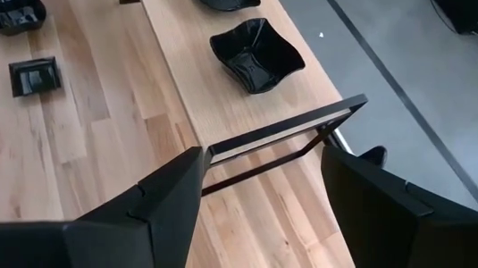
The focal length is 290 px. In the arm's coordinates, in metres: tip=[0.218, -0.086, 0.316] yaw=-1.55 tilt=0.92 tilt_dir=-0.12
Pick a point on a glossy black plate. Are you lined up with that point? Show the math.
Glossy black plate: at (253, 50)
Where the gripper would land if it went straight down: (202, 248)
Error right in the picture ≈ 0.039 m
Error up in the picture ≈ 0.213 m
Picture right, in the arm's axes = (cos(yaw), sin(yaw)) = (cos(-1.55), sin(-1.55)) = (0.021, -1.000)
Picture up, in the arm's axes = (-sin(yaw), cos(yaw)) = (1.000, 0.021)
Move = error right × picture right + error up × picture up = 0.039 × (0.021, -1.000) + 0.213 × (1.000, 0.021) = (0.214, -0.035) m
New position = tip + move = (0.218, -0.086) + (0.214, -0.035) = (0.432, -0.121) m
Length of the move = √(0.214² + (-0.035)²) = 0.217 m
Lined up (within 0.02 m)? 0.217 ≥ 0.02, so no
